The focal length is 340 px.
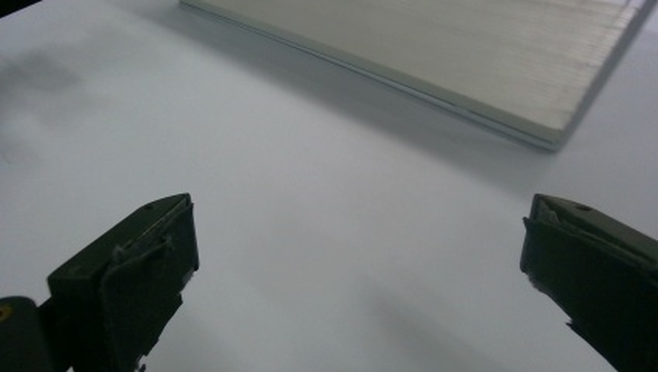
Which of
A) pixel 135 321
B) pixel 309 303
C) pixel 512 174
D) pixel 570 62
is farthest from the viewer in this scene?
pixel 570 62

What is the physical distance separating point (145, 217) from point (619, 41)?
0.988 feet

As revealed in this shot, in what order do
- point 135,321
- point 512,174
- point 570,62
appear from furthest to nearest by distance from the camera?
point 570,62 → point 512,174 → point 135,321

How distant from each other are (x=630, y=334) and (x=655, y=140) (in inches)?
7.45

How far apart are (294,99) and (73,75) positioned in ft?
0.72

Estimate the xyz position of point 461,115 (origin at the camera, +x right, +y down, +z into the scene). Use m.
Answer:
(0.086, -0.046, 0.218)

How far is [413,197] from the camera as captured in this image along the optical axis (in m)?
0.19

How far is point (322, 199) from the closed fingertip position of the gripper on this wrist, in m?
0.08

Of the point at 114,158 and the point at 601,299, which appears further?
the point at 114,158

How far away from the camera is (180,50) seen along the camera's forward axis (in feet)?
1.02

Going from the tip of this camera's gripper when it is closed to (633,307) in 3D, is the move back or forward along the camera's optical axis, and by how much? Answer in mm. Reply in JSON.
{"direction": "back", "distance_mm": 50}

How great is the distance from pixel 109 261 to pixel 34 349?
0.02m

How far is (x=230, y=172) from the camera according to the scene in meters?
0.21

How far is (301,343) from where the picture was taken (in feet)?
0.49

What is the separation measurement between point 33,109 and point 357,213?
291 millimetres

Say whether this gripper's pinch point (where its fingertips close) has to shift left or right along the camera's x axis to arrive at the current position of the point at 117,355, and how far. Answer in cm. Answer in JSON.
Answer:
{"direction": "left", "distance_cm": 4.6}

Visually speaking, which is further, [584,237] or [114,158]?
[114,158]

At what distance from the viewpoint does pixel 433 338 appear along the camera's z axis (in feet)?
0.48

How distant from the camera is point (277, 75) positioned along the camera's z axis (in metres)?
0.27

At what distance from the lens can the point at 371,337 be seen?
0.15 meters

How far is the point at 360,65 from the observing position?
250mm

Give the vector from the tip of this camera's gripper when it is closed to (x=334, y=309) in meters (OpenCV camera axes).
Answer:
(-0.006, 0.051, 0.046)

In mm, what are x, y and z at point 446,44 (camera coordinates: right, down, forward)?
(85, -103, 243)

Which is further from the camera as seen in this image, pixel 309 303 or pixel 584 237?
pixel 309 303

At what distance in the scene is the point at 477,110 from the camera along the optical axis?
20.9 cm

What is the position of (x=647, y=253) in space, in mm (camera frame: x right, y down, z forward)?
(60, 13, 63)

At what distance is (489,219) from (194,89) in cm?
23.7
